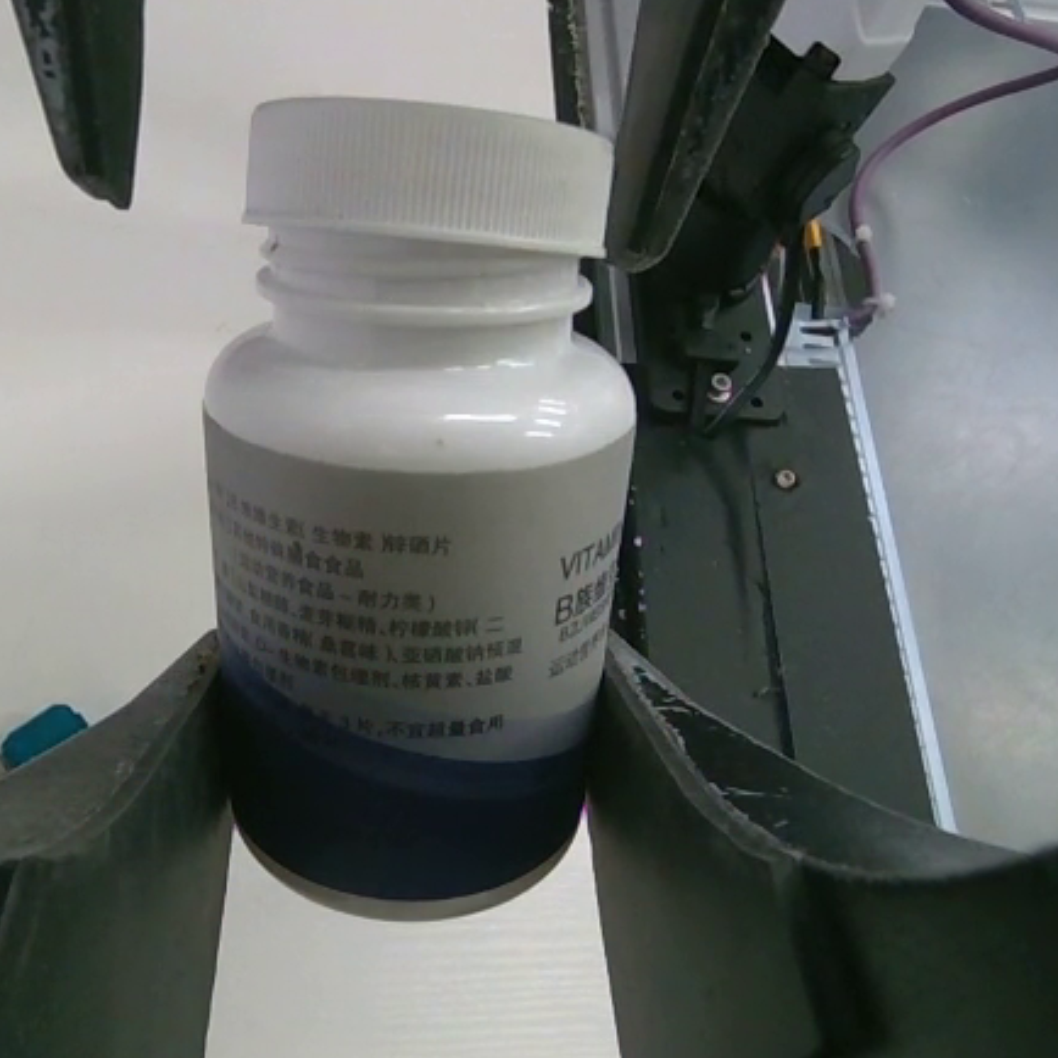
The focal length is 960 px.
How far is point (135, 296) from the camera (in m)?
0.46
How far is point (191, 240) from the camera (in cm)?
48.0
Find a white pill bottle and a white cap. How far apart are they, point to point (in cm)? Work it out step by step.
White pill bottle: at (418, 440), depth ≈ 9.3 cm
White cap: at (337, 164), depth ≈ 8.9 cm
Gap across the image ≈ 2.6 cm
Depth gap = 9.3 - 8.9 = 0.4 cm
Total distance = sqrt(gap across the image^2 + depth gap^2) = sqrt(2.6^2 + 0.4^2) = 2.6 cm
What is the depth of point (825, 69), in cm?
35.8
